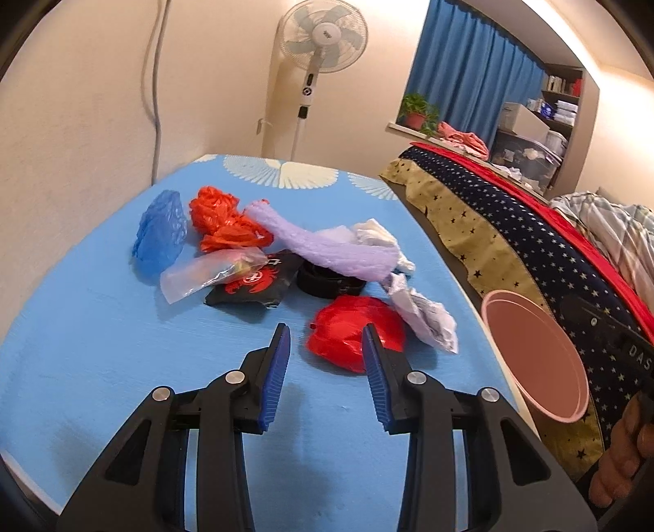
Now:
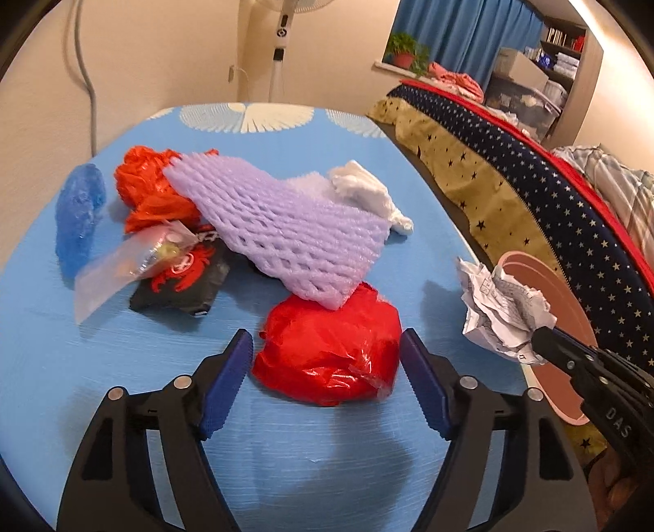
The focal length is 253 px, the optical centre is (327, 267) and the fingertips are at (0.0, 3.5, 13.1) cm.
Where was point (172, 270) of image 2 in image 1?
[244, 280]
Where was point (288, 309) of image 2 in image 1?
[333, 308]
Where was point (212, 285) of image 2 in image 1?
[279, 291]
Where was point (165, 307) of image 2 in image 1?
[240, 303]
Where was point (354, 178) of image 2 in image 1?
[373, 232]
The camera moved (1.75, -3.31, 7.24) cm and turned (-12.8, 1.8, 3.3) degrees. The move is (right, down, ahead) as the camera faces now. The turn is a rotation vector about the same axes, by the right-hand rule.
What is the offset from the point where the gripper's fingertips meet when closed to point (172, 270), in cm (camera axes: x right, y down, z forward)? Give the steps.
In image 1: (244, 280)
Lens distortion: too large to triangulate
Estimated depth ≈ 13.7 cm
Right of the camera ≈ -9.7 cm
Down from the camera ≈ 0.2 cm
From the fingertips = (right, down, depth) - fingertips = (-9.7, 0.2, 13.7) - (0.0, 3.5, 13.1) = (-9.7, -3.3, 0.6) cm
Between the fingers? no
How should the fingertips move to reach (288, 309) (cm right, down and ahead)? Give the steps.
In image 1: (333, 308)
Lens distortion: small
Corrected for the turn = (333, 308) rotated by (12.8, -1.8, -3.3) degrees = (326, 251)
Parallax in y = 251 - 309 = -58 px
Pixels from centre = 251 - 267 = -16 px
Depth = (focal length * move down - pixels from centre * move ahead) / parallax = (253 * (-3.31) - (-16) * 7.24) / (-58) = (-837.43 - (-115.84)) / (-58) = -721.59 / (-58) = 12.4 cm
Right of the camera = (x - centre x) * depth / focal length = (288 - 327) * 12.4 / 253 = -1.9 cm
Down from the camera = (y - centre y) * depth / focal length = (309 - 267) * 12.4 / 253 = 2.1 cm
From the fingertips = (right, down, depth) - fingertips = (-1.9, 2.1, 12.4) - (0.0, 3.5, 13.1) = (-1.9, -1.4, -0.7) cm
Between the fingers? maybe
